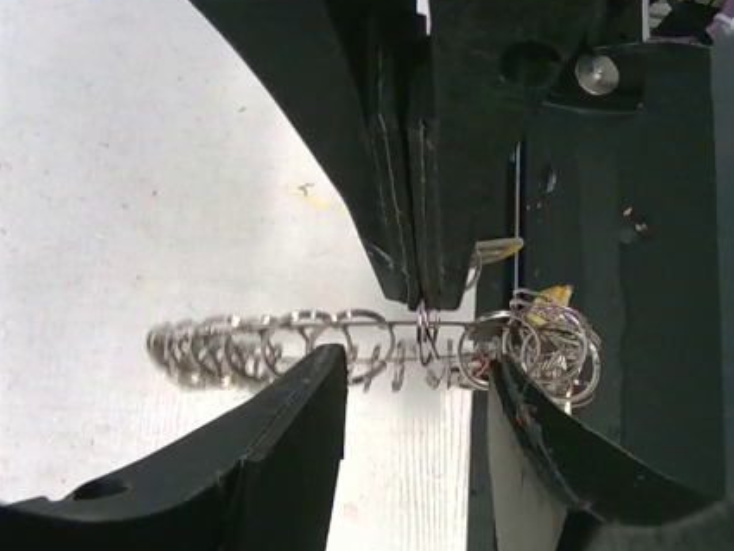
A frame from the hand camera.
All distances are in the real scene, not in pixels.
[request] I'm wondering how far point (12, 234) is from point (135, 292). A rough figure will do. Tell me briefly.
[reply] Estimated: 7cm.
[request] Report the depth value at point (135, 292). A rough figure will do. Tell me briefly.
[reply] 39cm or so.
[request] Work out how far point (59, 303) is from the camera's viewpoint. A rough figure will do. Tell me briefly.
[reply] About 39cm.
[request] please estimate depth for point (733, 313)
A rough figure will do. Tell me briefly.
[reply] Around 42cm.
[request] please estimate depth for point (225, 230)
A rough figure will do. Answer in a sentence.
[reply] I'd say 40cm.
[request] What's the range from the camera to point (12, 234)? A rough figure will do. Answer in a sentence.
[reply] Its depth is about 39cm.
